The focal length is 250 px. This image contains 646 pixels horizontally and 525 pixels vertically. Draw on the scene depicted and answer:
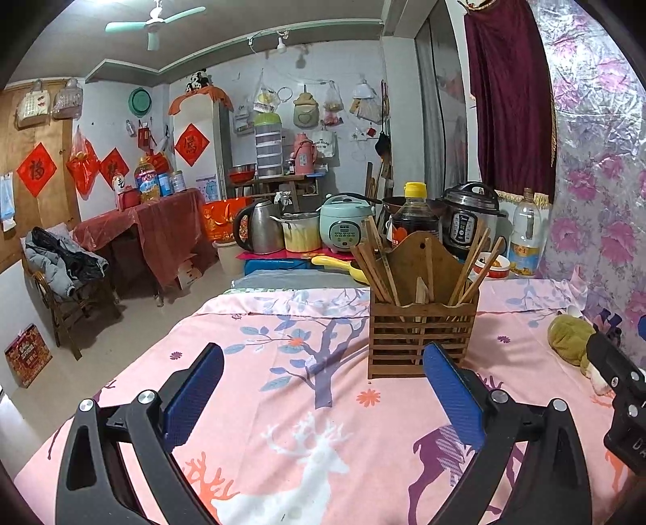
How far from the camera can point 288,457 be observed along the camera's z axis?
209 mm

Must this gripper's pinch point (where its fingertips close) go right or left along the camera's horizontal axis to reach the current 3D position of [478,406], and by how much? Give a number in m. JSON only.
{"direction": "right", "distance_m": 0.051}

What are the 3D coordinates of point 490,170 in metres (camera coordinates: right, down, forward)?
(0.727, -0.458, 0.840)

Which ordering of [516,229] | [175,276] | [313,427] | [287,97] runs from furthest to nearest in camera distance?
[287,97] > [175,276] > [516,229] > [313,427]

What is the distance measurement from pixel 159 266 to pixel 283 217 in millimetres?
1076

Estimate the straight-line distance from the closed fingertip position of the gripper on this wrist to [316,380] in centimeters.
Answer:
22.7

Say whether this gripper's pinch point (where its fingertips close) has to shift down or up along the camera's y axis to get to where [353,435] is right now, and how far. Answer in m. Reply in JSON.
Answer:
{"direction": "down", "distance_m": 0.145}

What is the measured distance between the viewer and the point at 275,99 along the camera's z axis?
1.985 metres

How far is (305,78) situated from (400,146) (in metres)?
1.166

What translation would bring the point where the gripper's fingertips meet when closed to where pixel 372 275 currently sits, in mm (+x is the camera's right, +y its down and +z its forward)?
(55, -35, 150)

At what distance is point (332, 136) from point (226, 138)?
1066 mm

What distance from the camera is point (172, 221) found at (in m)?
1.528

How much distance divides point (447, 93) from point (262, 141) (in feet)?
5.887

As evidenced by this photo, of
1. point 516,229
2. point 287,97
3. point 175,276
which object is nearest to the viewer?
point 516,229

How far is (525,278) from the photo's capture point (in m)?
0.575

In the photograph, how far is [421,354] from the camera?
1.014 feet

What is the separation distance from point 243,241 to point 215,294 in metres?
0.868

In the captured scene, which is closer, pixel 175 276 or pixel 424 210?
pixel 424 210

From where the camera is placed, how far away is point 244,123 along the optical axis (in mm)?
2092

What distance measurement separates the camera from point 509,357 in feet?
1.014

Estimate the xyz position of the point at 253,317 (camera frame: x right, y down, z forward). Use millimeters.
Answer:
(-153, 90, 515)

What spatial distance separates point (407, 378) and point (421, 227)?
216 millimetres

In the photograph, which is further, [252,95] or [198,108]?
[252,95]

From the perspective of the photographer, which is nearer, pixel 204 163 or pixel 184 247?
pixel 184 247

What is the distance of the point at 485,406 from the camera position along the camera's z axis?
6.1 cm

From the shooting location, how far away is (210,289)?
178.7cm

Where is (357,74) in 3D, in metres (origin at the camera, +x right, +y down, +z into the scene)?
(0.317, -1.919, 1.796)
